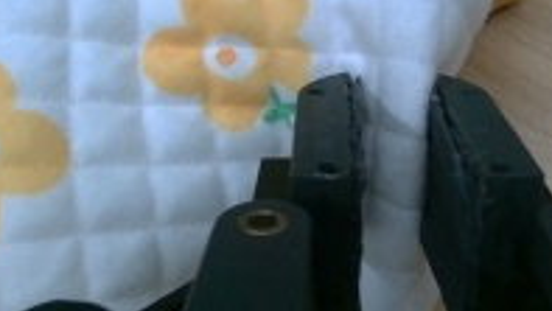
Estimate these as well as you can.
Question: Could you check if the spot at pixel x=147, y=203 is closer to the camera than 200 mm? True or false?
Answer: true

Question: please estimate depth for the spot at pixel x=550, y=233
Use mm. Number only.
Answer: 65

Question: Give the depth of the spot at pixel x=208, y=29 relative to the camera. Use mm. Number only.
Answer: 107

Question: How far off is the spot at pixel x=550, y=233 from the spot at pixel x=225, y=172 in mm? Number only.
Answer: 48

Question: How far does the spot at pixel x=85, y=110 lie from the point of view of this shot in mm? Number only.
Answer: 105

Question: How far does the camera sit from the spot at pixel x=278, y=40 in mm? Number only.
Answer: 107

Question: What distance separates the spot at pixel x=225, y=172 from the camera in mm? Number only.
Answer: 94

